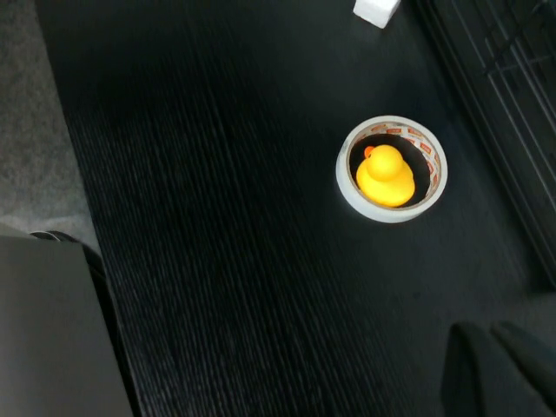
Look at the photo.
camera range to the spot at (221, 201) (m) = 0.451
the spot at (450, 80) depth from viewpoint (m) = 0.510
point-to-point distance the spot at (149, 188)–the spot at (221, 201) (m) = 0.062
